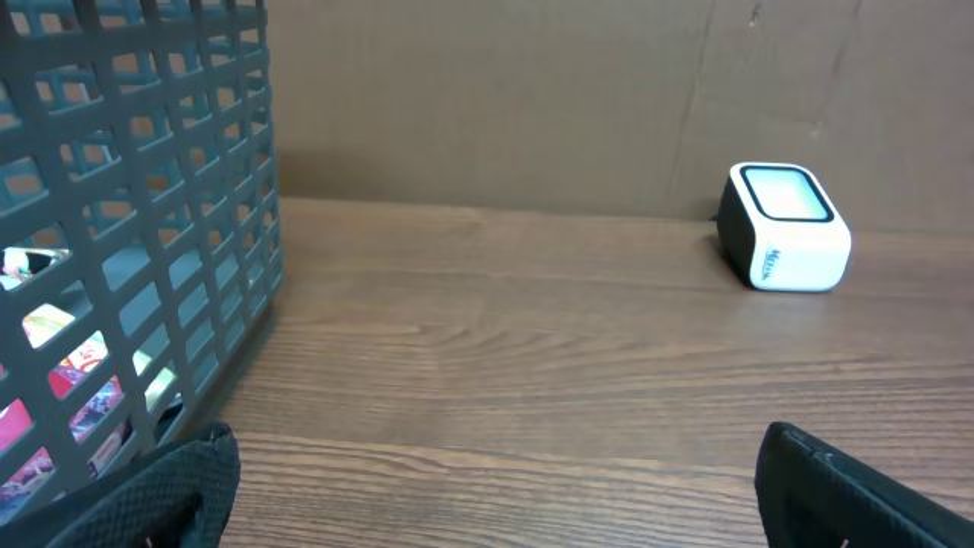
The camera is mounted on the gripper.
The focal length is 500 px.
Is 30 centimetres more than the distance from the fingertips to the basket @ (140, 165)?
yes
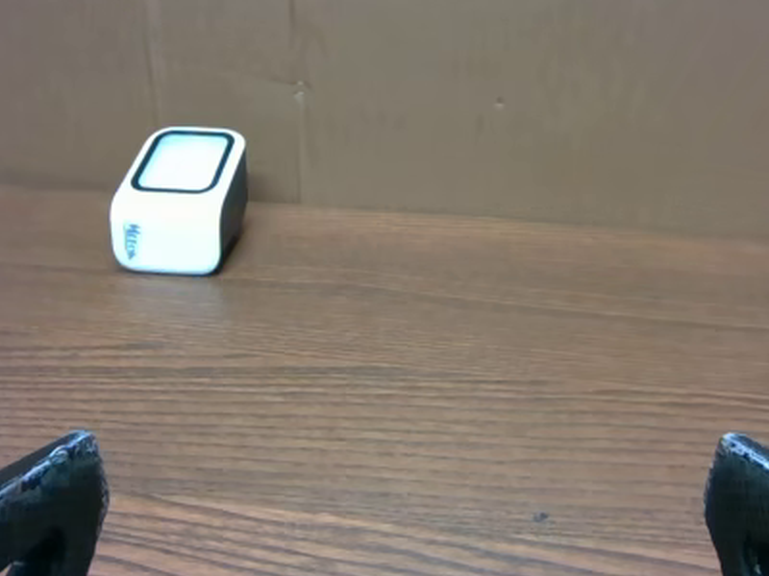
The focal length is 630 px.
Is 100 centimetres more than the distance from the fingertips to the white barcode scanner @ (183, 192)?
yes
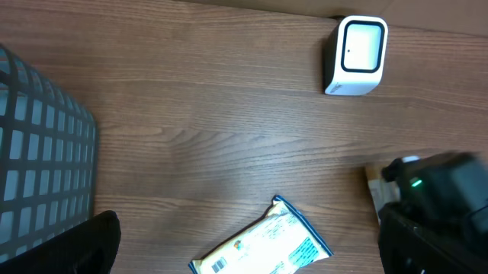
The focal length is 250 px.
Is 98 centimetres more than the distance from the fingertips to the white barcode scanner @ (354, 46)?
yes
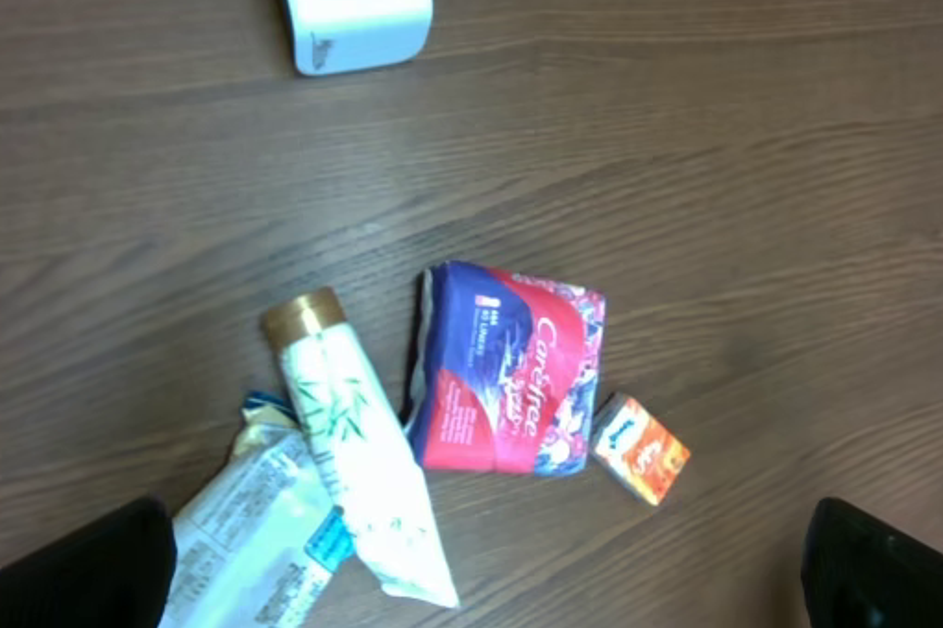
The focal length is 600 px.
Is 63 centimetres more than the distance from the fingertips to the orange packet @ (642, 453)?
yes
